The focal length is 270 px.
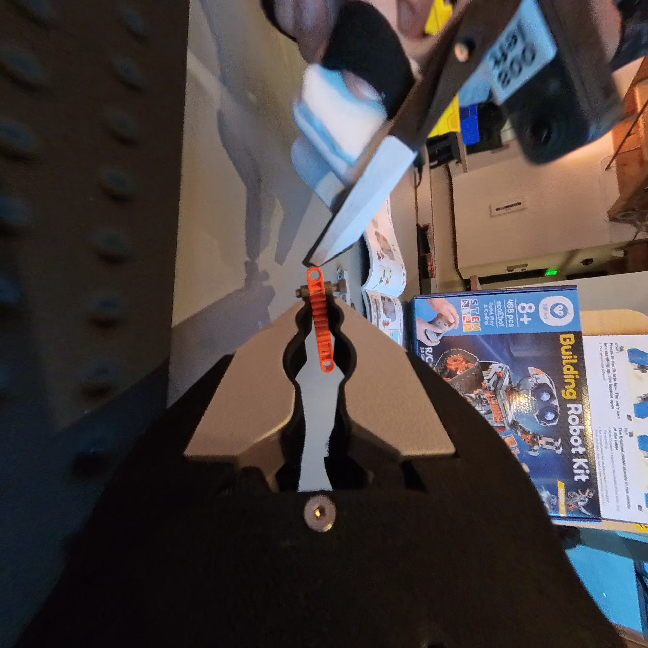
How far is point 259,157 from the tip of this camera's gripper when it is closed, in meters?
0.112

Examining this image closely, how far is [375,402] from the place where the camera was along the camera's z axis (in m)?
0.077

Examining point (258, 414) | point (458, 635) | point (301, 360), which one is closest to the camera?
point (458, 635)

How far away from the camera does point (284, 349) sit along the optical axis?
0.317 ft

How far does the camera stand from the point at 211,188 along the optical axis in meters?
0.149

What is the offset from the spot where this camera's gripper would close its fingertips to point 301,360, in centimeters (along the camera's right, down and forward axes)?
(-0.7, 2.7, -4.7)

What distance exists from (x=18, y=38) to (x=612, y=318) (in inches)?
26.21

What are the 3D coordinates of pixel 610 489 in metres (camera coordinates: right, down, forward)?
(0.443, 0.257, 0.421)

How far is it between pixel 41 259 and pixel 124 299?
0.022 metres

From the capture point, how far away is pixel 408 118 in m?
0.113

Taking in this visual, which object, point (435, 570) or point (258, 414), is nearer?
point (435, 570)

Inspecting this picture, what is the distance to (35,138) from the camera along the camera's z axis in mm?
77

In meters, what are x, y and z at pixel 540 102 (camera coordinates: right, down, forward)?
(0.120, -0.123, 0.151)

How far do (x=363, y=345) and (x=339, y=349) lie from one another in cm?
1.3

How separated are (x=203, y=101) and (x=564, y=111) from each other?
0.638 feet

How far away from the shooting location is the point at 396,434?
6.8 cm

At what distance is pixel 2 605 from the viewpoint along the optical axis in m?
0.066

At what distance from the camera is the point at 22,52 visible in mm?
76

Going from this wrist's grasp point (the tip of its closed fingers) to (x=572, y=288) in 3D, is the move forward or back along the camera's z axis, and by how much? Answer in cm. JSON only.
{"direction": "forward", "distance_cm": 23.1}

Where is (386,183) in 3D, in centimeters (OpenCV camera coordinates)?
(2.8, -6.3, 12.3)

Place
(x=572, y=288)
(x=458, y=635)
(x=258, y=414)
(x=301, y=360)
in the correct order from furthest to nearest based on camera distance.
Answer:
(x=572, y=288), (x=301, y=360), (x=258, y=414), (x=458, y=635)

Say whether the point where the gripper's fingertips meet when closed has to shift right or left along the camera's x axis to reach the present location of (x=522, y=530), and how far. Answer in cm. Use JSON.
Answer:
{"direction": "right", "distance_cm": 3.9}

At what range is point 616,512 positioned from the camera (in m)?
0.416

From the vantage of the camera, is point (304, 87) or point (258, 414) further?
point (304, 87)

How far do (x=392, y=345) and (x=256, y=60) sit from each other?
0.221 metres

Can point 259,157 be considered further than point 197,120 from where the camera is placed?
Yes
